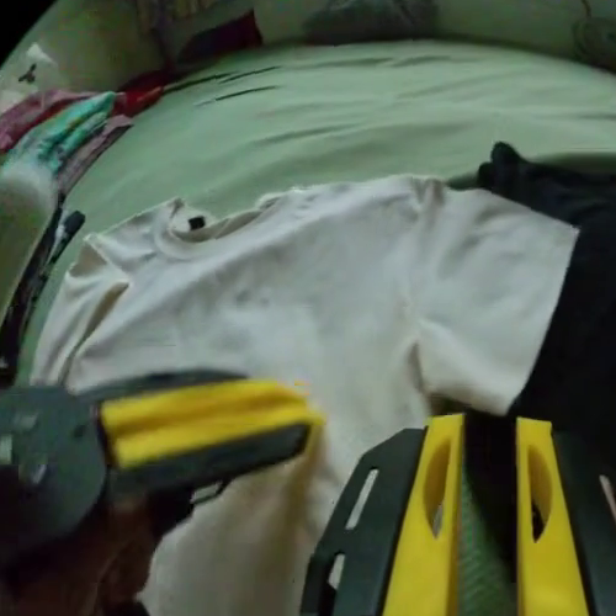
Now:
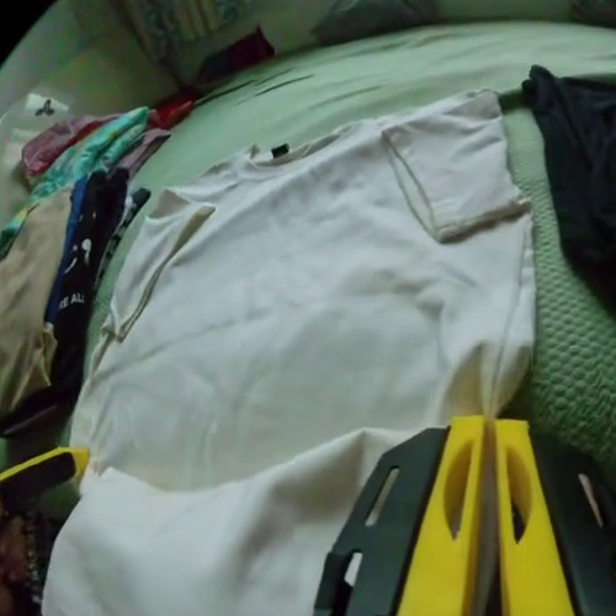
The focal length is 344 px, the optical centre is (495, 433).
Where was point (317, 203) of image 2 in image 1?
[220, 319]
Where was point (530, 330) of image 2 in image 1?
hidden
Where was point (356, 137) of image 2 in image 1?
[274, 224]
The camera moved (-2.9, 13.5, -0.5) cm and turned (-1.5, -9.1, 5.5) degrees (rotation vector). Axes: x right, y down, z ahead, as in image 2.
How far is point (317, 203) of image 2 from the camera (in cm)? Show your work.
In image 1: (220, 319)
Lens distortion: too large to triangulate
Depth by eye ≈ 25.2 cm
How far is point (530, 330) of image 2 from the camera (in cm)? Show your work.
In image 1: hidden, so can't triangulate
Depth by eye ≈ 18.9 cm
